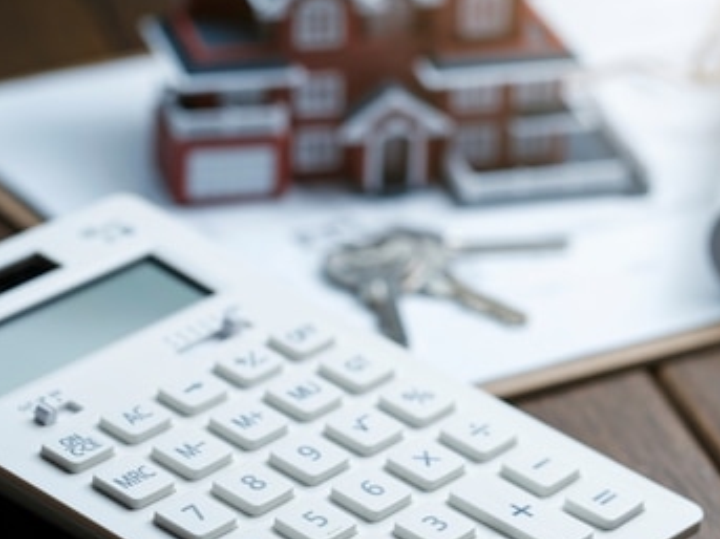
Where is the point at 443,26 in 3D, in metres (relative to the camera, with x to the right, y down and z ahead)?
(0.03, -0.09, 0.81)

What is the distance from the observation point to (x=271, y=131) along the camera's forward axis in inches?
31.3

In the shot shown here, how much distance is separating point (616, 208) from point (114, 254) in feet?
0.72

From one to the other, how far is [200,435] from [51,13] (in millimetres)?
390

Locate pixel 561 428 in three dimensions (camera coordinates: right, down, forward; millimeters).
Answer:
(64, 51, 662)

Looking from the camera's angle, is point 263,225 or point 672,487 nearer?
point 672,487

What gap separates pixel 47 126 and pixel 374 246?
17 centimetres

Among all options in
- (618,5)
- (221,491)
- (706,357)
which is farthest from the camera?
(618,5)

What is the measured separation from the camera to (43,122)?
0.85 metres

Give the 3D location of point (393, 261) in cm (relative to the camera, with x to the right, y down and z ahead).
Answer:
(1, 0, 75)

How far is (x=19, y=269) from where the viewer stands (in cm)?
67

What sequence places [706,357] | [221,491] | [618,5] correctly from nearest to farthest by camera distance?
[221,491] → [706,357] → [618,5]

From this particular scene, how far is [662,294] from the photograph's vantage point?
0.74 meters

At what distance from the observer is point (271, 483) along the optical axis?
0.58 metres

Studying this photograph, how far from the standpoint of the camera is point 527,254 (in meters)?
0.77

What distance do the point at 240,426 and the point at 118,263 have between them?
0.10 metres

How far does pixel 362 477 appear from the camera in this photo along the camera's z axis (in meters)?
0.58

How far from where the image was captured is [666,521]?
0.57 m

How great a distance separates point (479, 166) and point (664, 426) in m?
0.19

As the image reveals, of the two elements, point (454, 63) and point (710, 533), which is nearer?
point (710, 533)

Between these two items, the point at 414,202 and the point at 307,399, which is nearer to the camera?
the point at 307,399

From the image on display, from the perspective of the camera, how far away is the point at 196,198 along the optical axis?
31.6 inches

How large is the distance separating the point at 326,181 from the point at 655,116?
0.15 metres
